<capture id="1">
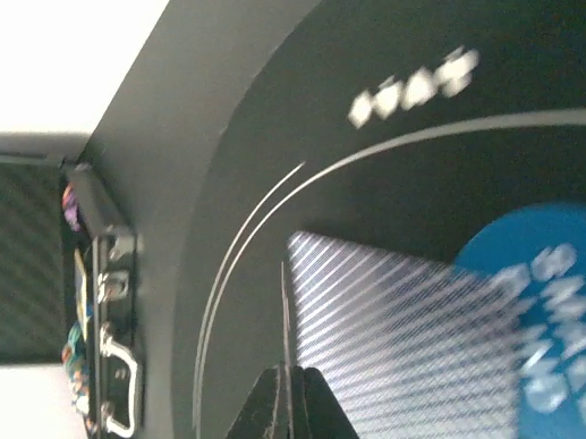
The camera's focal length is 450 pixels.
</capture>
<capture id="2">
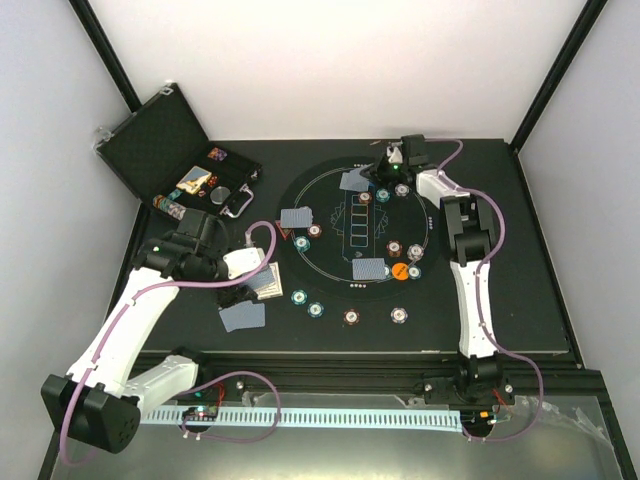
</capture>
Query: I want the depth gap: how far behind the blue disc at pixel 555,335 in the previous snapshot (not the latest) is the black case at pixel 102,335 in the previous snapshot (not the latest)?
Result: 303 mm.
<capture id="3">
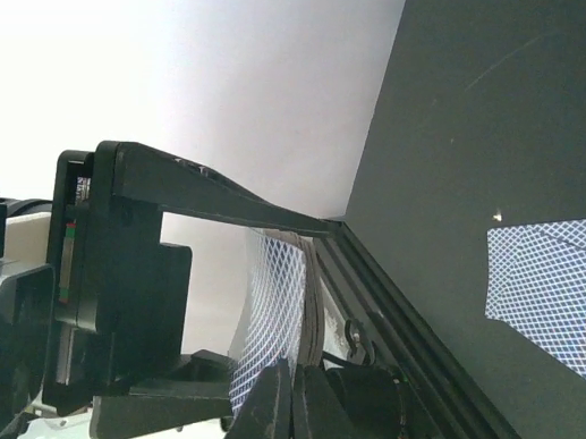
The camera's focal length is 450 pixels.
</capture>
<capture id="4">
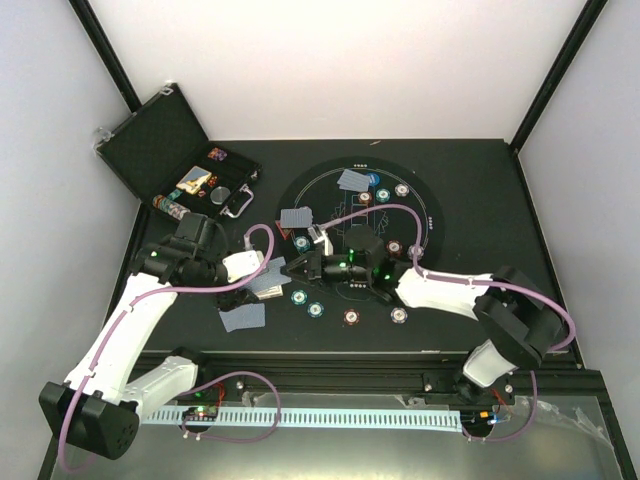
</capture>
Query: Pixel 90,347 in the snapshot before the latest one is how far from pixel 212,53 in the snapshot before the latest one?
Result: About 441 mm.
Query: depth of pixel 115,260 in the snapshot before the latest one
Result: The depth is 162 mm.
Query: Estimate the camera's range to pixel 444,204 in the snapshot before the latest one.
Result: Pixel 444,204 in the snapshot before the latest one sits about 374 mm away.
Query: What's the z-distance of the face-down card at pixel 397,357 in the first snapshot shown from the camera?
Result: I'd estimate 118 mm.
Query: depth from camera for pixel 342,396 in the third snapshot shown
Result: That's 346 mm.
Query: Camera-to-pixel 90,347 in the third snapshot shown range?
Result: 164 mm from the camera.
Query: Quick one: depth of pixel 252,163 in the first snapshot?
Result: Maybe 187 mm.
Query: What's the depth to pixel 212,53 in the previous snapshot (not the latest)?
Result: I'd estimate 530 mm.
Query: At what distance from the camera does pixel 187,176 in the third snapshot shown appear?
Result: That's 157 mm.
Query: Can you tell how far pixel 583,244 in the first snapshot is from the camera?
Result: Around 79 mm.
